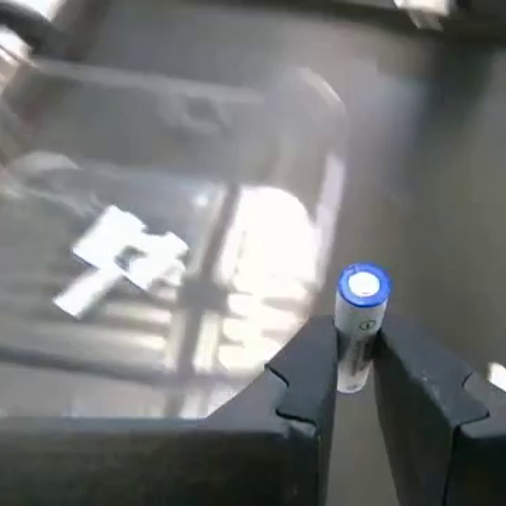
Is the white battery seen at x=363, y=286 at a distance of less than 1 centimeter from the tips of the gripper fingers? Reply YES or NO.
NO.
